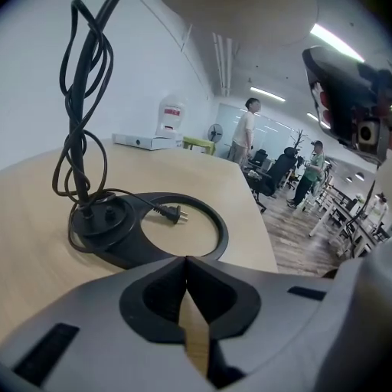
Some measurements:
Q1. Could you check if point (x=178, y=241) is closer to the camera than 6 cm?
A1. No

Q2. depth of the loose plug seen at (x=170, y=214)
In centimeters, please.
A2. About 15.6 cm

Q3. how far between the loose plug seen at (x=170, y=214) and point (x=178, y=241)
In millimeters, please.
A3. About 39 mm

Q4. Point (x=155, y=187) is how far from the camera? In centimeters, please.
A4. About 24.5 cm

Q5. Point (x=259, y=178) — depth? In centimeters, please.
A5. About 158.7 cm

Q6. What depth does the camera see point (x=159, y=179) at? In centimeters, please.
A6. About 28.2 cm

